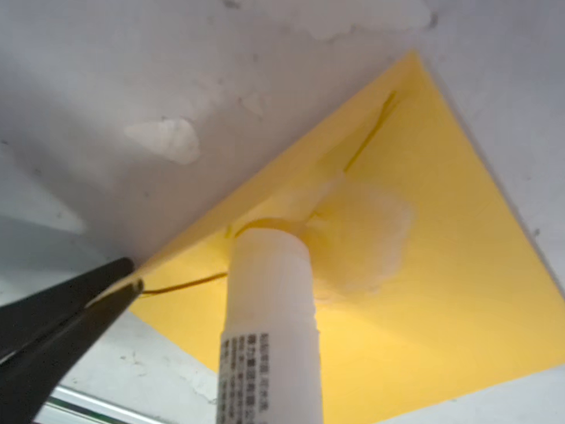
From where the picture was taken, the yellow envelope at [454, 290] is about 11.4 centimeters away.
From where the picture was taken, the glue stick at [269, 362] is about 8.4 centimeters away.
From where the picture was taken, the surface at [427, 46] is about 8.1 centimeters away.
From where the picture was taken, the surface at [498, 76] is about 8.3 centimeters away.
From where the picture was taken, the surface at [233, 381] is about 8.4 centimeters away.
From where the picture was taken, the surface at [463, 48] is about 8.1 centimeters away.
